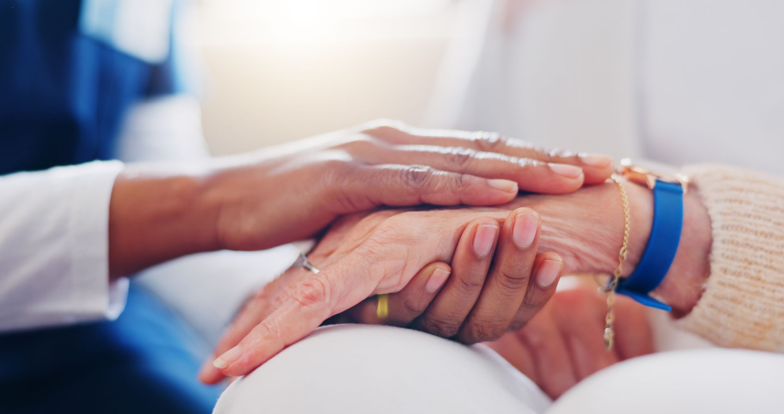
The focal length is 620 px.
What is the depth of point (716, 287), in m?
0.252
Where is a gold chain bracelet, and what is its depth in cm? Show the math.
Position in the image: (617, 272)
Endpoints: (607, 350), (620, 181)
Size in the image = √((620 - 607)² + (350 - 181)²) = 169 px
Actual size ≈ 7.5 cm
Depth = focal length · actual size / size in the image = 620 · 7.5 / 169 = 27.5 cm
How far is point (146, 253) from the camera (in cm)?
29.0
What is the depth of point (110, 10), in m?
0.390
